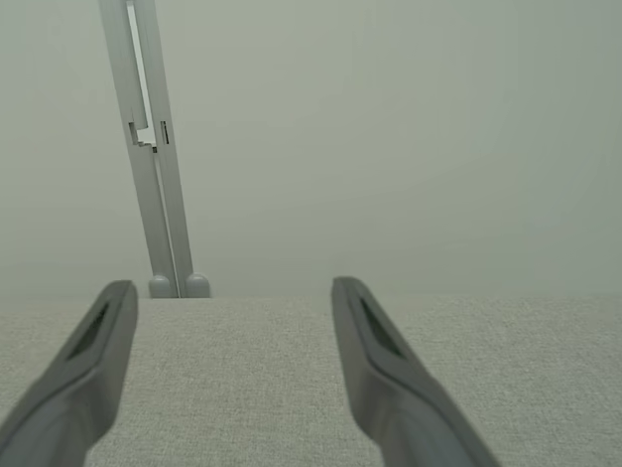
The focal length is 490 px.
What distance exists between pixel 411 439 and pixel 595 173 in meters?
0.826

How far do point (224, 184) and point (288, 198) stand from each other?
104 mm

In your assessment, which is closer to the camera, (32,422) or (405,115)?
(32,422)

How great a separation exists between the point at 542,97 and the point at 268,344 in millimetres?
565

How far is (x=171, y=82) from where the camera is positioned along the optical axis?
71.9cm

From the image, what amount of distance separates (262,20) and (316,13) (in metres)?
0.075

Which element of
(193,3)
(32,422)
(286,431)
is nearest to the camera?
(32,422)

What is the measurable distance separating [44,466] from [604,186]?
2.882 ft

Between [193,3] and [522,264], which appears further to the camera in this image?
[522,264]

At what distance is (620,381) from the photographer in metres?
0.377

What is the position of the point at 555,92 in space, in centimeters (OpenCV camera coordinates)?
(33.0, -19.2, 74.9)

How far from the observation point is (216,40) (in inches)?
27.55

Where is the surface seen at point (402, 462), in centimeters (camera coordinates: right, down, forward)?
(1.4, 3.5, 7.6)

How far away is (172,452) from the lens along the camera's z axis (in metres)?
0.292

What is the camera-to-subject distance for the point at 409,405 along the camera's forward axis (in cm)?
8.2

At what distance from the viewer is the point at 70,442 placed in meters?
0.070

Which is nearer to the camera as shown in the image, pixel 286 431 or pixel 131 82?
pixel 286 431

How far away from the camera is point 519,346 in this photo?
1.355 feet

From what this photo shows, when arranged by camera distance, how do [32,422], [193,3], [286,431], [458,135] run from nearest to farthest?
[32,422] → [286,431] → [193,3] → [458,135]

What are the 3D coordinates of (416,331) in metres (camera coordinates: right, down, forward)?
(0.087, 0.083, 0.433)

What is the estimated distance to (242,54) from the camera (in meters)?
0.709

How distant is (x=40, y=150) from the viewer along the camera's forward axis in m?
0.747

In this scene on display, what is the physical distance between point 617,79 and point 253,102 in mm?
495
